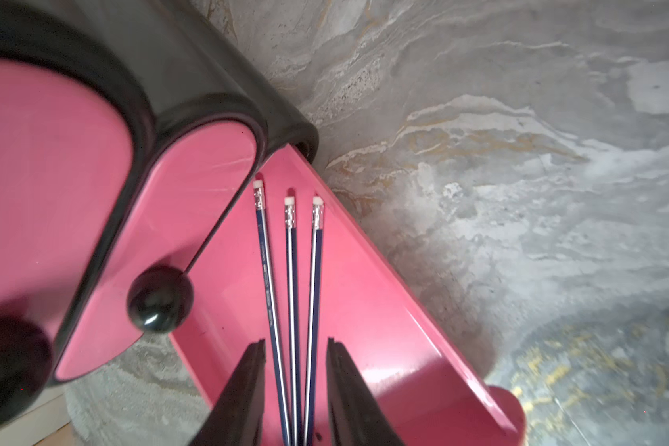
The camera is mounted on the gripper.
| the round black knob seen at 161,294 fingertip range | 7.3 centimetres |
